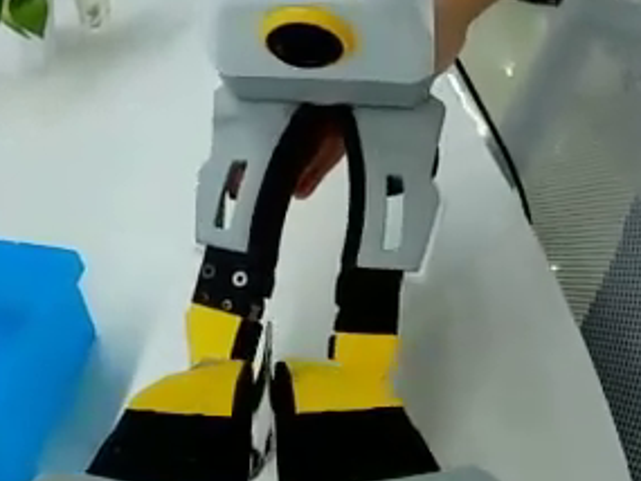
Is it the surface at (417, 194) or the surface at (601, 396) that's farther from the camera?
The surface at (601, 396)
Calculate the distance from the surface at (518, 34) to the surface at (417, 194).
~427.2 cm
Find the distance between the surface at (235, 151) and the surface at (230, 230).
~3.0 cm
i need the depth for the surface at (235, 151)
~17.3 cm
